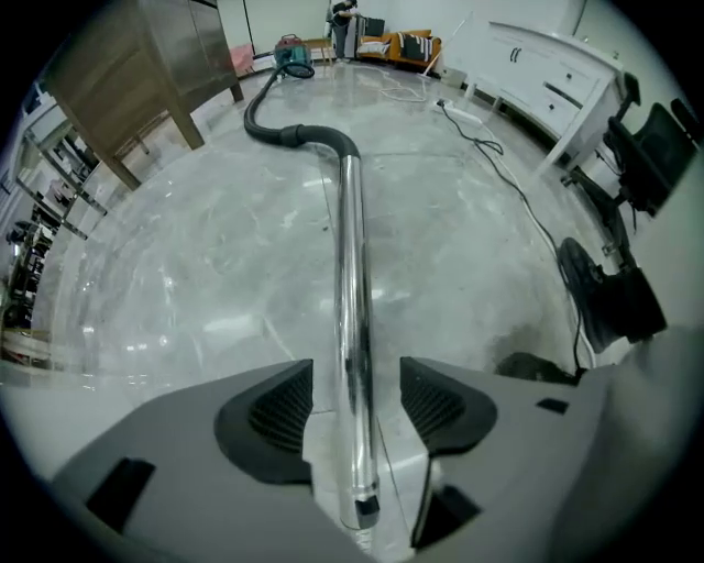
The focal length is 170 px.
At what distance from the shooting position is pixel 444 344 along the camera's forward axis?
0.17 metres

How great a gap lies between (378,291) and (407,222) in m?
0.12

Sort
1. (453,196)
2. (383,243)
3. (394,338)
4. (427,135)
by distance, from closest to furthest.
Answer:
(394,338) < (383,243) < (453,196) < (427,135)

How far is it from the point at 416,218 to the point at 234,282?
0.27m

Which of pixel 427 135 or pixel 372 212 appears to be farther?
pixel 427 135

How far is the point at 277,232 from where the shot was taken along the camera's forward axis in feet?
0.71

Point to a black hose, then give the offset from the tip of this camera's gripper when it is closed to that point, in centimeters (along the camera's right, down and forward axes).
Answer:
(289, 132), offset (-14.2, -36.0, 15.1)

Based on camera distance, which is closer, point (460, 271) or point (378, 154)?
point (460, 271)

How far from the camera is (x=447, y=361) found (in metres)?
0.16

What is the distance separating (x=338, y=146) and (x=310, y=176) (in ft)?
0.23

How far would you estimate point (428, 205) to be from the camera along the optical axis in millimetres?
242

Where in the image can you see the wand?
(353, 254)

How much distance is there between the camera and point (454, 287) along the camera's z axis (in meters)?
0.19

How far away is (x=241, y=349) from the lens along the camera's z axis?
0.16 metres

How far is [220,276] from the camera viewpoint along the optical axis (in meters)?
0.19

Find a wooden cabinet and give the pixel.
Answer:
(132, 78)

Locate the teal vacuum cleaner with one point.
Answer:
(292,53)

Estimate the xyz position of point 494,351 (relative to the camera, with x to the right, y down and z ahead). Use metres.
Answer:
(0.178, 0.090, 0.165)

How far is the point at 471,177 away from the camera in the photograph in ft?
0.93

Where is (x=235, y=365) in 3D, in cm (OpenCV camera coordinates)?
(-13.6, 9.7, 15.4)

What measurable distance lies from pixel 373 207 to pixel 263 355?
0.24 meters
